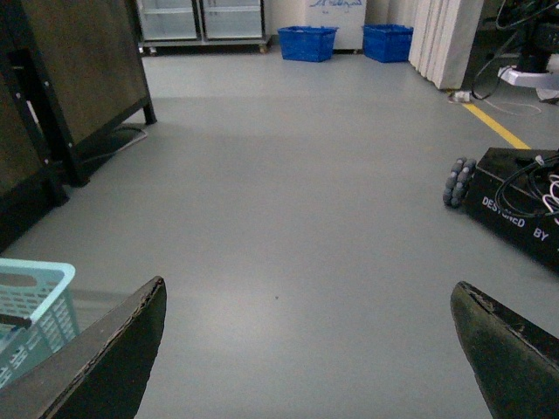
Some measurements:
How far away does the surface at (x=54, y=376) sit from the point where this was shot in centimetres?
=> 6.3 centimeters.
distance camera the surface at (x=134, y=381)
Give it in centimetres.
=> 8.1 centimeters.
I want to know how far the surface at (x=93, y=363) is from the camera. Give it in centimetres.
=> 6.6 centimeters.
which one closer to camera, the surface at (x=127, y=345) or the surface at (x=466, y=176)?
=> The surface at (x=127, y=345).
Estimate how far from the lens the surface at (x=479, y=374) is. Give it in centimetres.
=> 8.7 centimeters.
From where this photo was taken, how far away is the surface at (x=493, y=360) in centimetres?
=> 8.1 centimeters.
